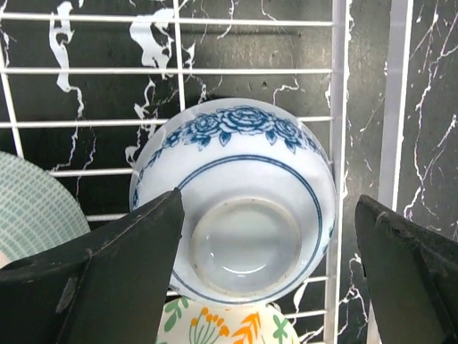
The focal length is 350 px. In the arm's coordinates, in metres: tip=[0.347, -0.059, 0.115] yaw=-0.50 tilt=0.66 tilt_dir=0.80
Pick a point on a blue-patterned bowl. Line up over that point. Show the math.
Blue-patterned bowl: at (251, 205)
Where the gripper would land: (266, 197)
Gap right in the image ~ -0.006 m
Gap up in the image ~ -0.003 m
Image right, in the arm's axes = (cos(yaw), sin(yaw)) = (cos(-0.50), sin(-0.50)) = (0.878, -0.479)
Image up, in the arm's axes = (-sin(yaw), cos(yaw)) = (0.479, 0.878)
Move = gap right * image right + gap up * image up = -0.006 * (0.878, -0.479) + (-0.003) * (0.479, 0.878) = (-0.007, 0.000) m
Goal = tip + move = (0.347, -0.059) + (-0.007, 0.000) = (0.340, -0.059) m
Distance to move = sqrt((-0.007)**2 + 0.000**2) = 0.007 m
Lined up to begin with (within 0.02 m)? 0.007 < 0.02, so yes
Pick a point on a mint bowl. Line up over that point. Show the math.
Mint bowl: at (28, 214)
Where the gripper would land: (266, 197)
Gap right in the image ~ -0.107 m
Gap up in the image ~ -0.011 m
Image right, in the arm's axes = (cos(yaw), sin(yaw)) = (cos(-0.50), sin(-0.50)) = (0.878, -0.479)
Image up, in the arm's axes = (-sin(yaw), cos(yaw)) = (0.479, 0.878)
Move = gap right * image right + gap up * image up = -0.107 * (0.878, -0.479) + (-0.011) * (0.479, 0.878) = (-0.099, 0.042) m
Goal = tip + move = (0.347, -0.059) + (-0.099, 0.042) = (0.248, -0.017) m
Distance to move = sqrt((-0.099)**2 + 0.042**2) = 0.108 m
Lined up to begin with (within 0.02 m)? 0.108 >= 0.02, so no
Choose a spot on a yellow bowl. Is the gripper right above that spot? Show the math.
Yellow bowl: at (229, 335)
Where the gripper would land: (266, 197)
Gap right in the image ~ -0.016 m
Gap up in the image ~ -0.095 m
Image right, in the arm's axes = (cos(yaw), sin(yaw)) = (cos(-0.50), sin(-0.50)) = (0.878, -0.479)
Image up, in the arm's axes = (-sin(yaw), cos(yaw)) = (0.479, 0.878)
Move = gap right * image right + gap up * image up = -0.016 * (0.878, -0.479) + (-0.095) * (0.479, 0.878) = (-0.060, -0.076) m
Goal = tip + move = (0.347, -0.059) + (-0.060, -0.076) = (0.287, -0.135) m
Distance to move = sqrt((-0.060)**2 + (-0.076)**2) = 0.097 m
Lined up (within 0.02 m)? 0.097 >= 0.02, so no
